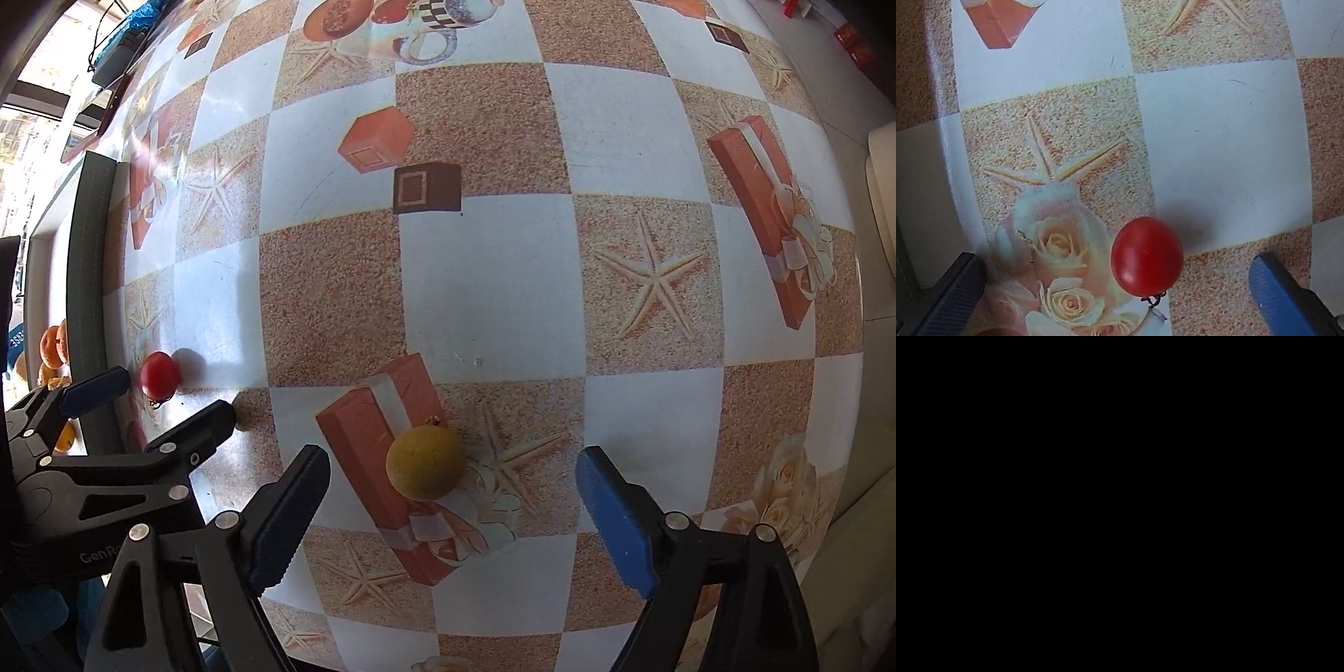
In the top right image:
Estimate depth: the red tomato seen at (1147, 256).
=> 3.4in
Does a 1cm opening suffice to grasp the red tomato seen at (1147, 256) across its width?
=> No
